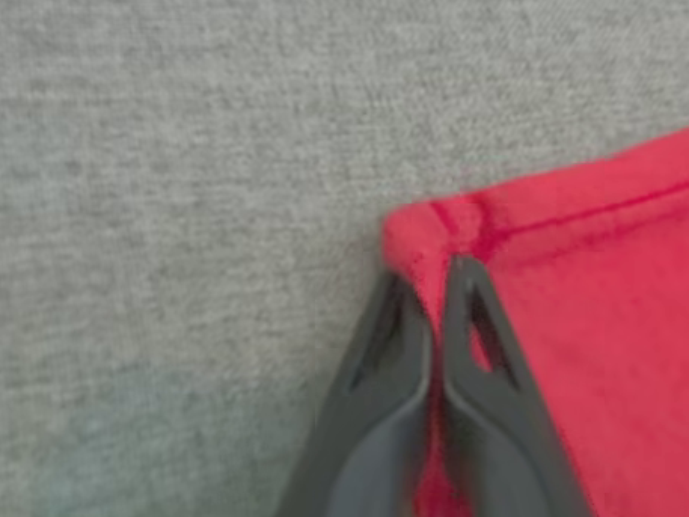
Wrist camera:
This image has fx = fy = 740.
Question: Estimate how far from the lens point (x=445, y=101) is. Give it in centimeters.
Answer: 10.3

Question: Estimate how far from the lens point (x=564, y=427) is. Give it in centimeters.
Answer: 9.3

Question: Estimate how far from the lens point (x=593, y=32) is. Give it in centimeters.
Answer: 11.2

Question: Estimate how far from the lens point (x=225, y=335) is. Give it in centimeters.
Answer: 8.8

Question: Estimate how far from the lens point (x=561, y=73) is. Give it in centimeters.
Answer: 10.8

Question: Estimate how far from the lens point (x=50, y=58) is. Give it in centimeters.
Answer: 9.1

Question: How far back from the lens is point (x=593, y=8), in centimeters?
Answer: 11.3

